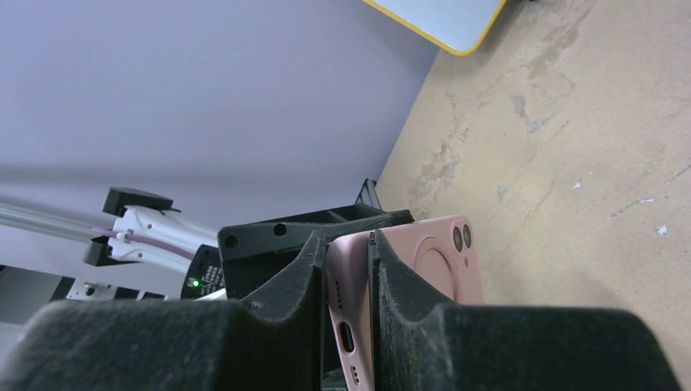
the spot at (174, 182) camera range: 0.72 m
depth reading for the spot at (425, 20): 0.45 m
the spot at (534, 148) distance from the spot at (209, 173): 0.60 m
